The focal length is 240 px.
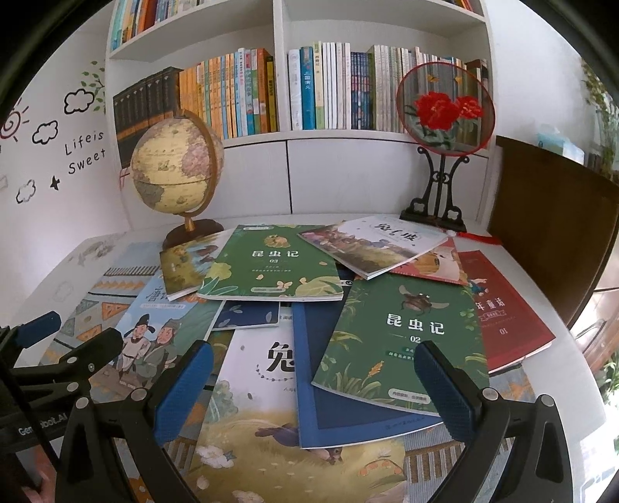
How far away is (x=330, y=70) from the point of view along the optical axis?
0.384m

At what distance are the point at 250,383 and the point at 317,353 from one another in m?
0.069

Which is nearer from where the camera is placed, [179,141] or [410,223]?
[179,141]

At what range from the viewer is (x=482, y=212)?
0.504 metres

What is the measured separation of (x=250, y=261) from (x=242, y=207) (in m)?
0.278

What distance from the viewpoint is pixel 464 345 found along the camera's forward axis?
0.209 metres

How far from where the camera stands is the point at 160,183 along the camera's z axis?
1.027ft

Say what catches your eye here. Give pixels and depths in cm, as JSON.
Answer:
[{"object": "books", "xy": [271, 271], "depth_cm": 30.5}]

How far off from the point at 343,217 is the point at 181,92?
1.747ft

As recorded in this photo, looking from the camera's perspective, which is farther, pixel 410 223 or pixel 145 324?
pixel 410 223

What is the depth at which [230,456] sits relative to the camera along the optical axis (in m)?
0.139

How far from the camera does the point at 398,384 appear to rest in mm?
185

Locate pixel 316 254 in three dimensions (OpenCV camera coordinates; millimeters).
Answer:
(6, -30, 349)

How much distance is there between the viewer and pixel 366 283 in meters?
0.304

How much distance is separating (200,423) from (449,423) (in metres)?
0.203

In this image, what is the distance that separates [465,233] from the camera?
432 millimetres

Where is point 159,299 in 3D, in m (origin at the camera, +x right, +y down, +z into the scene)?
(-0.216, 0.035, 0.286)

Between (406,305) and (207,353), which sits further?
(406,305)
